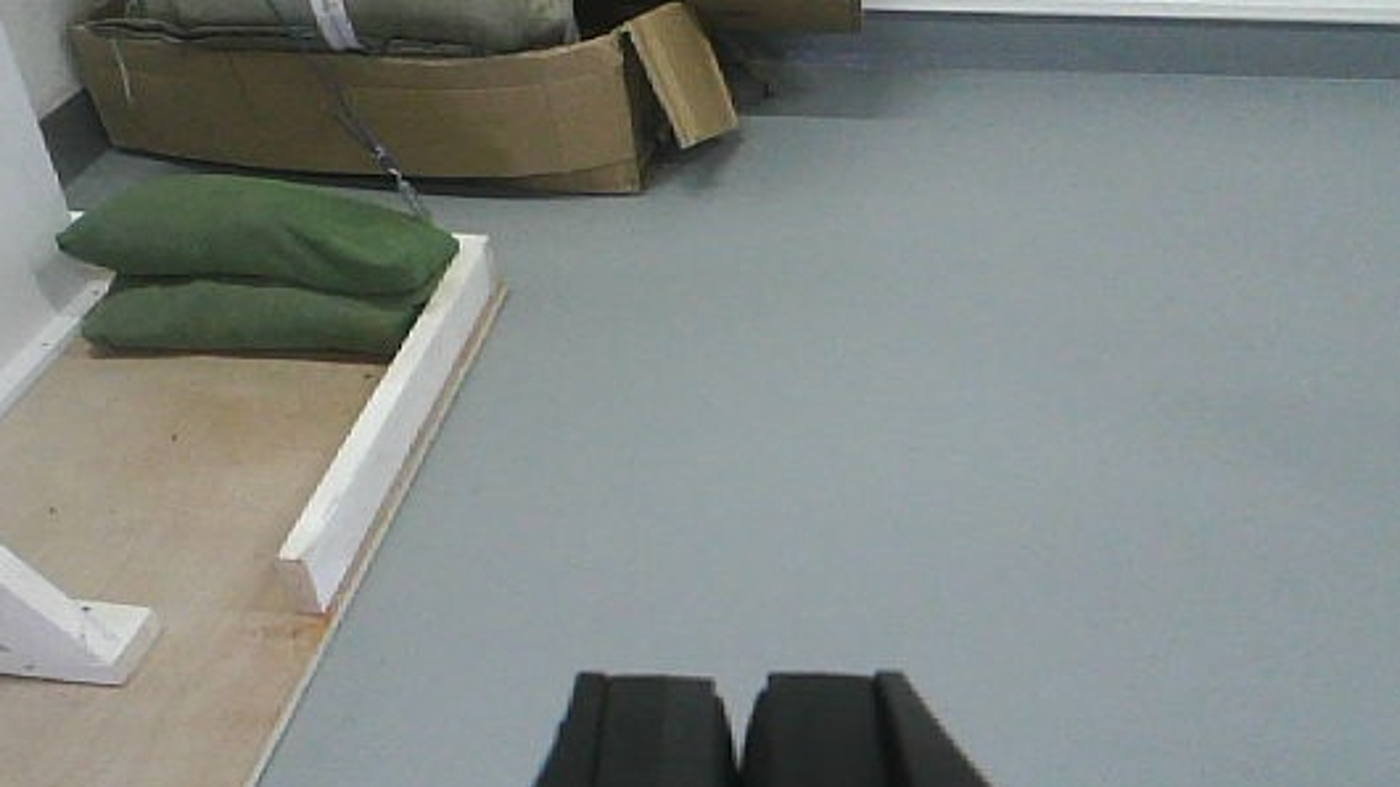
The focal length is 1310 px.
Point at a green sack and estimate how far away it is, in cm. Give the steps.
Position in the image: (186, 225)
Endpoints: (79, 216), (456, 248)
Size in the image = sqrt((456 - 79)^2 + (248 - 216)^2) = 378 px
Real size: about 47.5 cm
Depth = focal length * real size / size in the image = 1310 * 47.5 / 378 = 164.6 cm
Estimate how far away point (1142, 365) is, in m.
1.714
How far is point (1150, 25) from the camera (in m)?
2.409
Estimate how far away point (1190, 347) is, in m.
1.745
